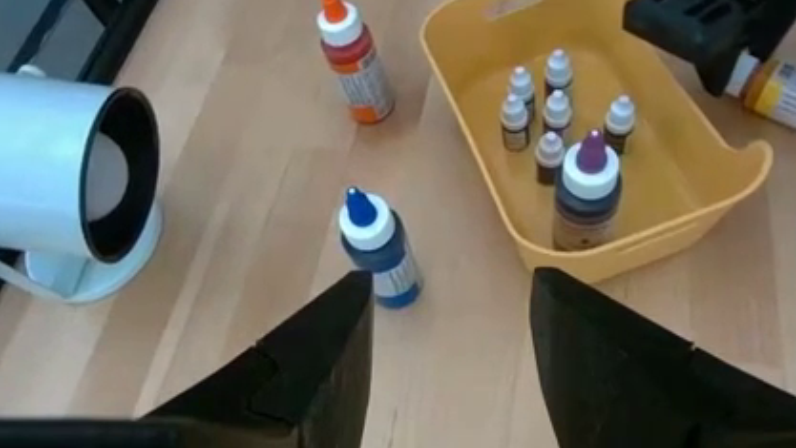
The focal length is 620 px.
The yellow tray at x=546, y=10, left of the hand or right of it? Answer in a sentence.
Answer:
The yellow tray at x=546, y=10 lies to the gripper's right.
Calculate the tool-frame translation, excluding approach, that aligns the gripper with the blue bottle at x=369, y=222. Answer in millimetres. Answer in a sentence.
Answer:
The sideways and vertical offset from the gripper's axis to the blue bottle at x=369, y=222 is 28 mm left and 67 mm down.
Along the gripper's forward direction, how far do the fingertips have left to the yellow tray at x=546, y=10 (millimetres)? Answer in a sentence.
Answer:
The gripper's remaining advance to be level with the yellow tray at x=546, y=10 is 346 mm.
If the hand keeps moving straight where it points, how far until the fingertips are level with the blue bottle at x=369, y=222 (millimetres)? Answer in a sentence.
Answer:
In the pointing direction, the distance still to close between the jaws and the blue bottle at x=369, y=222 is 195 mm.
